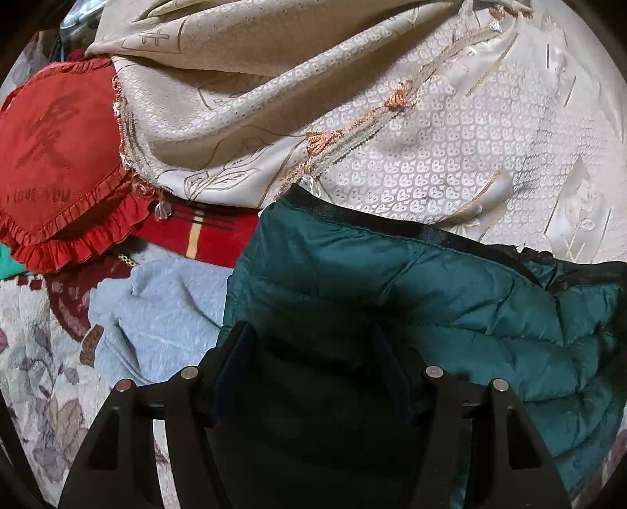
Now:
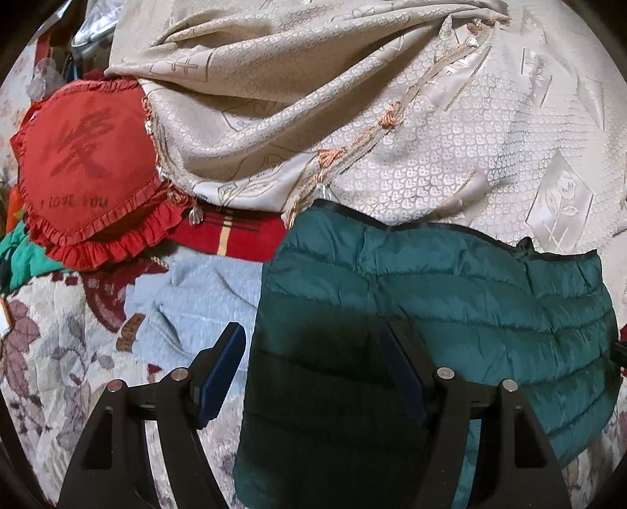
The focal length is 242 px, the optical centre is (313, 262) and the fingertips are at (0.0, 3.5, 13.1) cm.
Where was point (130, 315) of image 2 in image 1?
[92, 325]
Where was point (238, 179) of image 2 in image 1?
[211, 168]
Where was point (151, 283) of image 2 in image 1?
[113, 289]
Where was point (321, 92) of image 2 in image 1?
[315, 62]
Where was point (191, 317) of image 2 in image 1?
[149, 338]
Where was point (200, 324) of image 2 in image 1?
[160, 346]
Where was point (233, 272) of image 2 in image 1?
[200, 280]
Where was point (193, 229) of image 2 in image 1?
[161, 225]
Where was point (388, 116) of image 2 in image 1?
[397, 96]
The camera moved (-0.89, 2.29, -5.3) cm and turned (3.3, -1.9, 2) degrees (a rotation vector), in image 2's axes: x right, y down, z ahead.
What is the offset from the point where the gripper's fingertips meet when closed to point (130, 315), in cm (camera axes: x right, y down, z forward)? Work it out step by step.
In image 1: (92, 325)
Lens distortion: too large to triangulate
Estimated depth ≈ 23.5 cm
Right of the camera ≈ -23.2 cm
Down from the camera ≈ 6.7 cm
From the fingertips = (right, down, depth) - fingertips = (-23.2, 6.7, 23.5) - (0.0, 3.5, 13.1) = (-23.2, 3.2, 10.4) cm
Would the fingertips close on that exact spot? no
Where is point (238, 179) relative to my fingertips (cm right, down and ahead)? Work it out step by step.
In image 1: (211, 168)
Lens distortion: too large to triangulate
Estimated depth ≈ 30.7 cm
Right of the camera ≈ -10.4 cm
Down from the camera ≈ -11.4 cm
From the fingertips = (right, down, depth) - fingertips = (-10.4, -11.4, 30.7) - (0.0, 3.5, 13.1) = (-10.4, -14.9, 17.6) cm
Would the fingertips close on that exact spot? no
